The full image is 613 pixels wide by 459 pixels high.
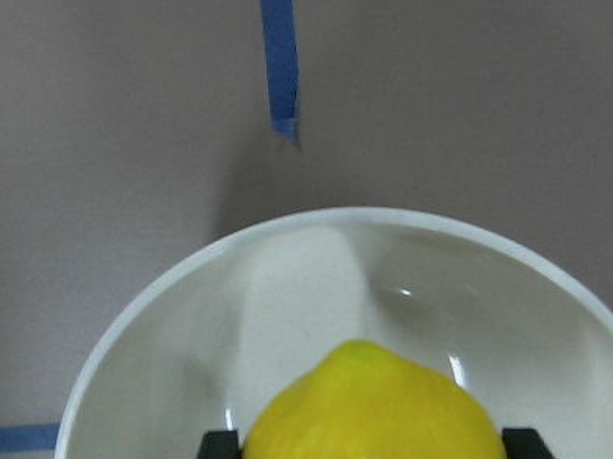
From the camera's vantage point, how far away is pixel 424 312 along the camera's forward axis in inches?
9.40

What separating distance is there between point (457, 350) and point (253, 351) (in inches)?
2.64

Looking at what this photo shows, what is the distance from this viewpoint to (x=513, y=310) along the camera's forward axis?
0.776 ft

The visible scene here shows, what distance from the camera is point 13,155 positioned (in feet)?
0.779

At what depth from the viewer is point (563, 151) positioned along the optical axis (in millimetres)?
224

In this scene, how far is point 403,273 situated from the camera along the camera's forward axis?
0.236 m

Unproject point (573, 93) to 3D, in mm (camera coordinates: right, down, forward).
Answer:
(81, -41, 219)

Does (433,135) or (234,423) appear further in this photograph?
(234,423)

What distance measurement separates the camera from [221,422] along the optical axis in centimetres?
24.5

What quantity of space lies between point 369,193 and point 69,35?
106mm

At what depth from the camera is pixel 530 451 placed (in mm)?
142

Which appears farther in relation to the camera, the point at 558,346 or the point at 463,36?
the point at 558,346

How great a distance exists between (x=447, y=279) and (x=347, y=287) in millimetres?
32

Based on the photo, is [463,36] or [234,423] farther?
[234,423]

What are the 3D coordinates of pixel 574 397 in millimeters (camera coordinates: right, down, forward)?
(87, 54, 237)

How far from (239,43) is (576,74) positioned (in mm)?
103

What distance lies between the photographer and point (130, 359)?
0.202m

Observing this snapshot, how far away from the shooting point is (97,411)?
19.3cm

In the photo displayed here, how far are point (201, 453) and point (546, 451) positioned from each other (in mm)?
67

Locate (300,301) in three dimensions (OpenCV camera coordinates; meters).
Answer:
(-0.002, 0.023, 0.238)

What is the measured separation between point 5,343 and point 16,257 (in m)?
0.031
